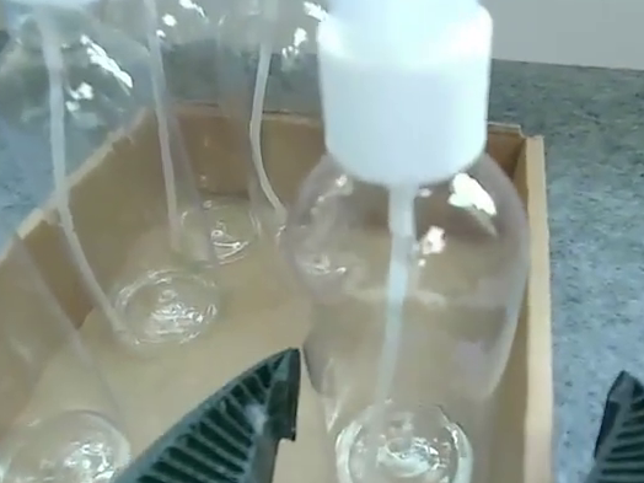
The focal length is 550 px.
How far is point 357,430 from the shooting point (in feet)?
0.511

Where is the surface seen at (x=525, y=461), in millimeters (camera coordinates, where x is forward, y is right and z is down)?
(104, 39, 42)

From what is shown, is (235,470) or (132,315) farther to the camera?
(132,315)

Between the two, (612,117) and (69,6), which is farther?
(612,117)

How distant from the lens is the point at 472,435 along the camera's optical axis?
15.1cm

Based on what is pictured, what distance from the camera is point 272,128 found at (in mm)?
217

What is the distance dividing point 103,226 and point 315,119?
0.085 metres

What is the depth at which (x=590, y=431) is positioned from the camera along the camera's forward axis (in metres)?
0.151

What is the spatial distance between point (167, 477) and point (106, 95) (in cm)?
9.4

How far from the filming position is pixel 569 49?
314 millimetres

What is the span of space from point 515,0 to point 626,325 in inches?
8.11

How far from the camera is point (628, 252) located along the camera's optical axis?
0.662ft

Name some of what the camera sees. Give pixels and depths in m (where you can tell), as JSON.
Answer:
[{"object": "bottle", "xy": [409, 270]}, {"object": "box wall", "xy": [535, 284], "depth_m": 0.137}]

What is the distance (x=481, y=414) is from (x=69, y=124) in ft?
0.436

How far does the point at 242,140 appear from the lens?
0.221m

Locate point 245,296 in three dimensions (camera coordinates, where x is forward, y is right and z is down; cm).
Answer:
(19.8, -2.7, 2.0)

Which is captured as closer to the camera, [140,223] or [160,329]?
[160,329]

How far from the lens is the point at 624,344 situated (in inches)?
6.76
